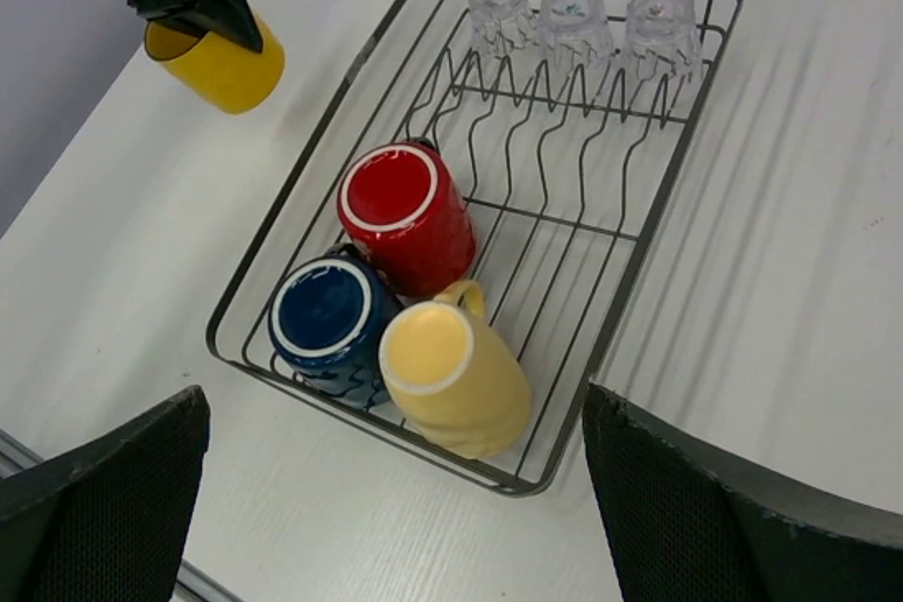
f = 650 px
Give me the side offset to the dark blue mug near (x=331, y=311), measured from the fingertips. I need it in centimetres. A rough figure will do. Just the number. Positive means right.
-4
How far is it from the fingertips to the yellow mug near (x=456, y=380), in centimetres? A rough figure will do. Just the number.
20
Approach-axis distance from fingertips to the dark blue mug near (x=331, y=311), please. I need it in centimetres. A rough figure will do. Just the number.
19
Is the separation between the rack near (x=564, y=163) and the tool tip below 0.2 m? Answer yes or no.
No.
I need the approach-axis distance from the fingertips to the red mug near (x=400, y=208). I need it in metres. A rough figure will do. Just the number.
0.25
